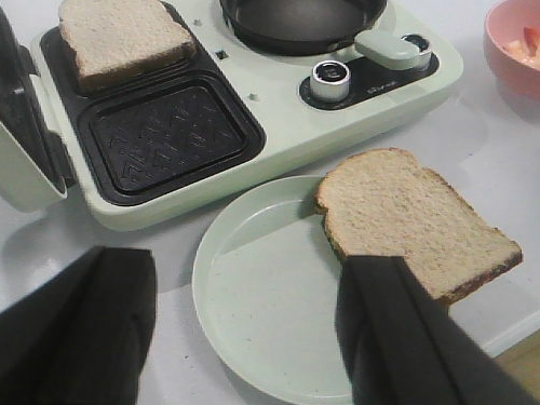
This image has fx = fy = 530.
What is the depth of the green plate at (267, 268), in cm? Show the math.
Physical size ≈ 16.0 cm
Edges: (258, 187), (277, 397)
Apparent size = √((277 − 258)² + (397 − 187)²) = 211 px
Depth = focal length × physical size / apparent size = 530 × 16.0 / 211 = 40.2 cm
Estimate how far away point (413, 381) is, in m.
0.077
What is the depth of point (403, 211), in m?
0.410
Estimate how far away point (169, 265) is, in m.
0.417
